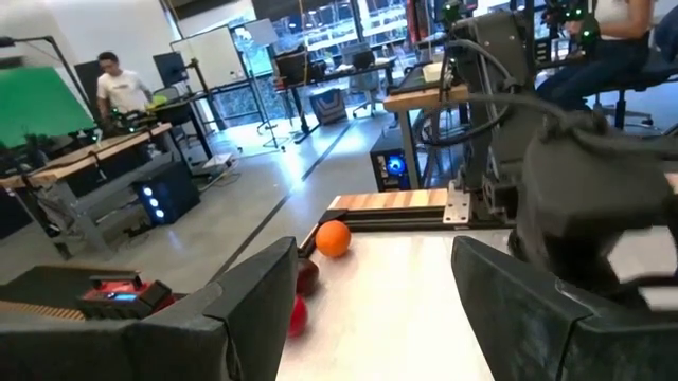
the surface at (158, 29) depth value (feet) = 16.3
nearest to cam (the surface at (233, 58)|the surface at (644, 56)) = surface at (644, 56)
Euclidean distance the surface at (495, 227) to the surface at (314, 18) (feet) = 15.0
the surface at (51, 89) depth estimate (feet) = 10.8
